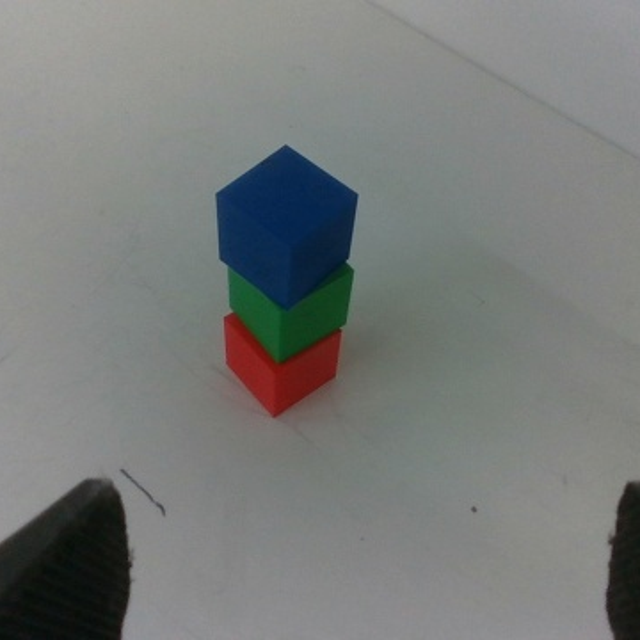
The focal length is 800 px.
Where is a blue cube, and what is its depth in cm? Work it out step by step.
Pixel: (285, 205)
Opposite edges: (231, 183), (338, 265)
Apparent span = √((338 − 231)² + (265 − 183)²) = 135 px
True span ≈ 6.9 cm
Distance = focal length × true span ÷ apparent span = 800 × 6.9 ÷ 135 = 40.9 cm
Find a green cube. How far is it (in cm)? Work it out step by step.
Pixel: (288, 329)
Opposite edges: (237, 316), (347, 311)
Apparent span = √((347 − 237)² + (316 − 311)²) = 110 px
True span ≈ 6.2 cm
Distance = focal length × true span ÷ apparent span = 800 × 6.2 ÷ 110 = 45.1 cm
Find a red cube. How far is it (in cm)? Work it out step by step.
Pixel: (281, 383)
Opposite edges: (225, 360), (334, 376)
Apparent span = √((334 − 225)² + (376 − 360)²) = 110 px
True span ≈ 6.9 cm
Distance = focal length × true span ÷ apparent span = 800 × 6.9 ÷ 110 = 50.2 cm
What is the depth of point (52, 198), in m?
0.57
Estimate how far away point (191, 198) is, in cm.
58.3
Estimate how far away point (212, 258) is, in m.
0.55
